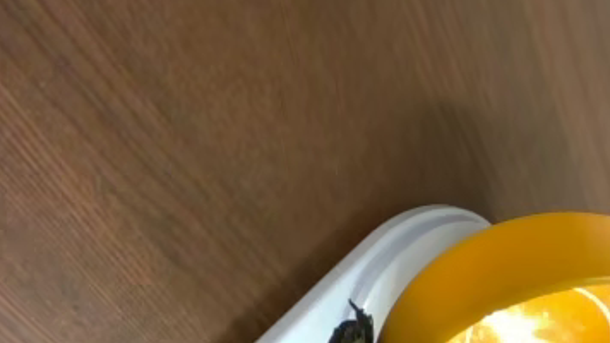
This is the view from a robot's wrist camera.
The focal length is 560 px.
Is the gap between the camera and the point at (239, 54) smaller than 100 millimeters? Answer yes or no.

No

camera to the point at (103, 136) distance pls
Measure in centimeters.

Around 24.8 centimeters

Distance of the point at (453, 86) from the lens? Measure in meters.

Around 0.341 meters

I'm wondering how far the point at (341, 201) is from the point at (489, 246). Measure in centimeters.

Around 22.5 centimeters

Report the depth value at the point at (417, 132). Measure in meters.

Around 0.332 meters

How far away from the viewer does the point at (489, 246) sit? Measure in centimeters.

Around 8.8 centimeters

